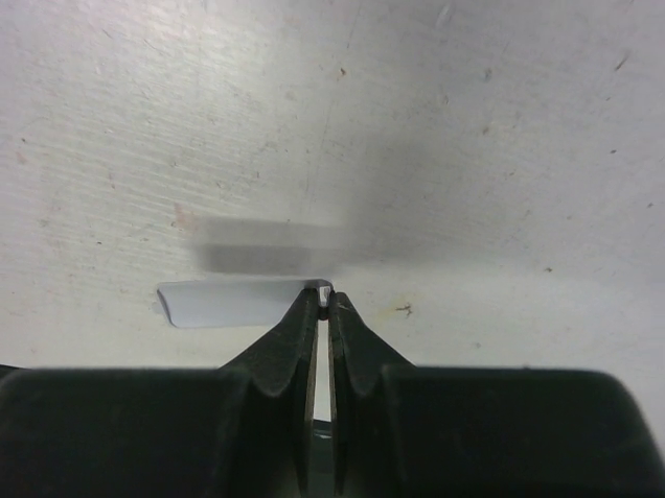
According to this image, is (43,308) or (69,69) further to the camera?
(43,308)

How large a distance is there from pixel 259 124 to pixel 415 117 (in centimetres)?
4.9

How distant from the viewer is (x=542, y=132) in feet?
0.426

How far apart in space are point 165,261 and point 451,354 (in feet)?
0.460

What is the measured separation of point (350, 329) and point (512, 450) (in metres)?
0.073

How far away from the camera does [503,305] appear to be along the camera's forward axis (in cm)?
18.2

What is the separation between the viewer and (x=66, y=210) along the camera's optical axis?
149 mm

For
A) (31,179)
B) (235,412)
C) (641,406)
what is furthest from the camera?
(641,406)

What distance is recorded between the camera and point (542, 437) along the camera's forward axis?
0.030 metres

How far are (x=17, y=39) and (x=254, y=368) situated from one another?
114 millimetres

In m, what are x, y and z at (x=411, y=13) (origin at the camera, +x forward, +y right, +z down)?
(0.109, 0.021, -0.063)

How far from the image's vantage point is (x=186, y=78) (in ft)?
0.392

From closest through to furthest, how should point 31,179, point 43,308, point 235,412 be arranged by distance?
point 235,412 → point 31,179 → point 43,308

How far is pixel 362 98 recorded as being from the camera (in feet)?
0.405

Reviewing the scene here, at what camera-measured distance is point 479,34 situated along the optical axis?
112 millimetres

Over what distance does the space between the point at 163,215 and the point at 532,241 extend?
14.0 cm

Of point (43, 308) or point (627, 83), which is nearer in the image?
point (627, 83)

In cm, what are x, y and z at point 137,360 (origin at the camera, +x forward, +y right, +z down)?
(20.9, -10.0, 5.7)

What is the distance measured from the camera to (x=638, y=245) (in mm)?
160

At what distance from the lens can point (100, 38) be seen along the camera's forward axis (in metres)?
0.112

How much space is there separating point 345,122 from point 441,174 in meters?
0.038

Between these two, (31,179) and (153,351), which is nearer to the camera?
(31,179)

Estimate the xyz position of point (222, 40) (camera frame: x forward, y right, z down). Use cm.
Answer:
(11.3, -3.1, -5.8)
